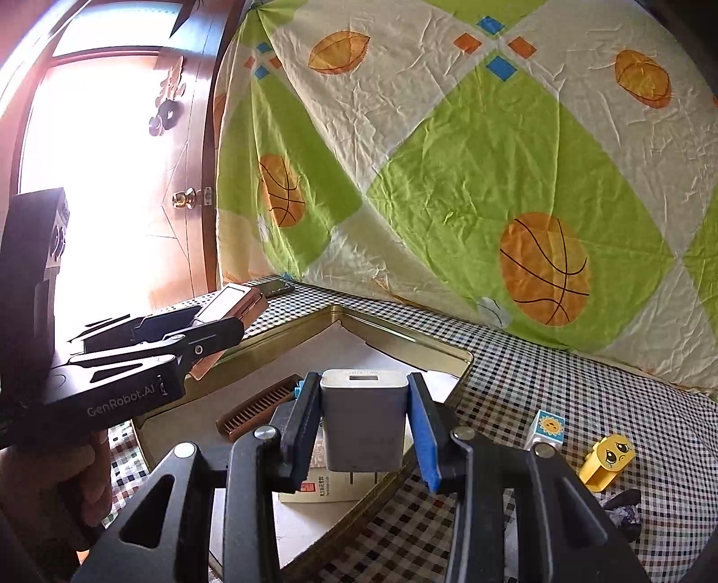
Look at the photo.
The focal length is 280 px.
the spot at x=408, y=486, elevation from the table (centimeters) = 0
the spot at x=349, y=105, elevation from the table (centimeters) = 35
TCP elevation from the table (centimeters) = 11
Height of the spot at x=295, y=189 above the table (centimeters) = 19
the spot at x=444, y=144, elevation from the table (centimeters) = 28
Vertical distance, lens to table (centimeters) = 19
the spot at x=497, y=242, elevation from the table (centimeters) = 15
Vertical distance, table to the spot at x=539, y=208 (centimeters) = 21
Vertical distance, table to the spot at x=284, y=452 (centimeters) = 12
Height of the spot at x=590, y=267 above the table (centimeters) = 16
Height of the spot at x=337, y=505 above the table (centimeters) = 0
